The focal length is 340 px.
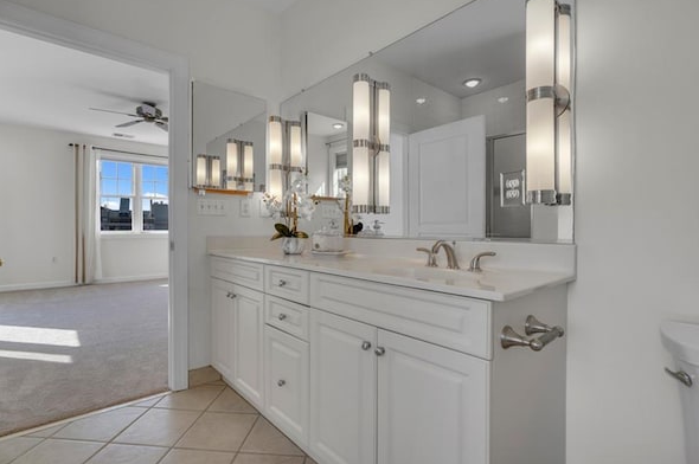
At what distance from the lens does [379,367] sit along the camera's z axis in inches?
46.7

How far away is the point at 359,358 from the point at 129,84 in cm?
422

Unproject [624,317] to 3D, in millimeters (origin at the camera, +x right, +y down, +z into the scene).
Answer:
(899, 280, 1157)

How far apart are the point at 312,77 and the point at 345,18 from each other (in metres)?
0.43

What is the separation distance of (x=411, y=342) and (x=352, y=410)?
406mm

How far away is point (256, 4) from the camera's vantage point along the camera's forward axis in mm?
2494

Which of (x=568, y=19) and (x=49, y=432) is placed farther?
(x=49, y=432)

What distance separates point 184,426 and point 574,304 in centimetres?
189

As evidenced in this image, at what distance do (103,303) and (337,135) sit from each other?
4.14m

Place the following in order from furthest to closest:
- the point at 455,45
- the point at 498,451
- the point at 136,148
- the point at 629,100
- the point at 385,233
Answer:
the point at 136,148 → the point at 385,233 → the point at 455,45 → the point at 629,100 → the point at 498,451

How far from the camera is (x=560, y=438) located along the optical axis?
125cm

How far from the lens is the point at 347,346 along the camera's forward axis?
130 cm

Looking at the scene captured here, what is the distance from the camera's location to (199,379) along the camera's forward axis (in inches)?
87.9

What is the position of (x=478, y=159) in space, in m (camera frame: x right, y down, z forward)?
(0.57, -0.32, 1.53)

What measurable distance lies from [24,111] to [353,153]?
540 cm

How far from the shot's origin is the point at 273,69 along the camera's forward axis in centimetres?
261

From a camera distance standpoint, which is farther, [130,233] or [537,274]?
[130,233]

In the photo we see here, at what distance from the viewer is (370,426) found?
122 centimetres

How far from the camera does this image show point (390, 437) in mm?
1161

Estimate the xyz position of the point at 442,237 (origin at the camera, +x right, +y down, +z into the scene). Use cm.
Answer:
(44, 2, 165)

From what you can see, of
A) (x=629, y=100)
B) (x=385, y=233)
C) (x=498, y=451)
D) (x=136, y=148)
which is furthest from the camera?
(x=136, y=148)

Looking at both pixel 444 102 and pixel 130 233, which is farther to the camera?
pixel 130 233

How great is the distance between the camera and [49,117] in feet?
16.0
